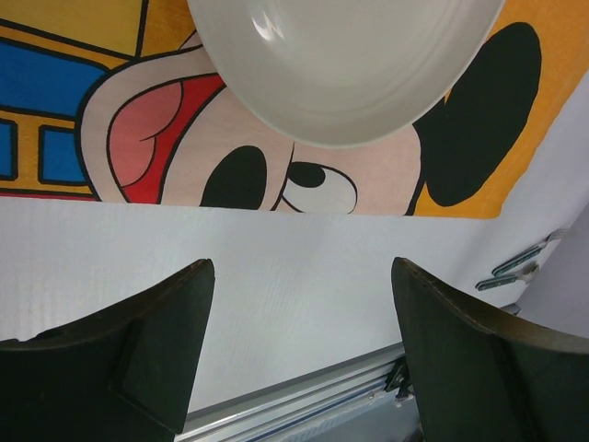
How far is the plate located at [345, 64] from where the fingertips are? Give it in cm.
13.0 cm
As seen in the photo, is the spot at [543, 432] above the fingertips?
no
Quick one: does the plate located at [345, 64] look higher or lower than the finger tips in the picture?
higher
